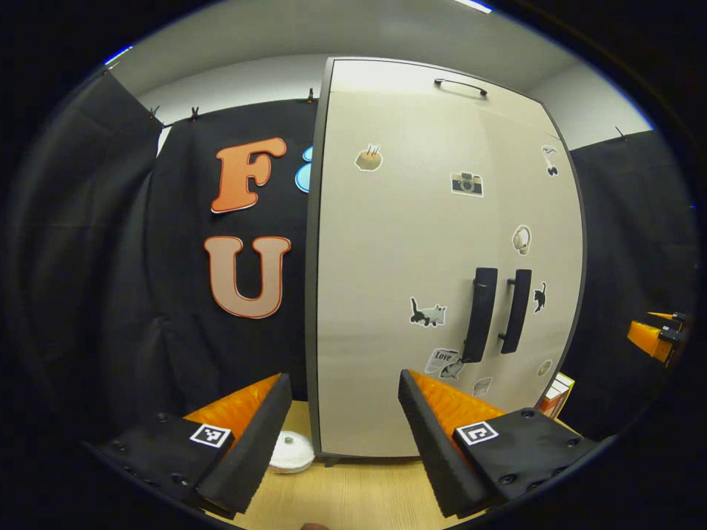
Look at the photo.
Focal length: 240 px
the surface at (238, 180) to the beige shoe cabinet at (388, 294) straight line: 73.8 cm
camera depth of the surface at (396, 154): 29.8 cm
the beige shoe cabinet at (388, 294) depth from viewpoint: 30.6 cm
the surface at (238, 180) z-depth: 72.9 cm
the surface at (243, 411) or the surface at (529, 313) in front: the surface at (243, 411)
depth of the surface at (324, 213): 29.9 cm
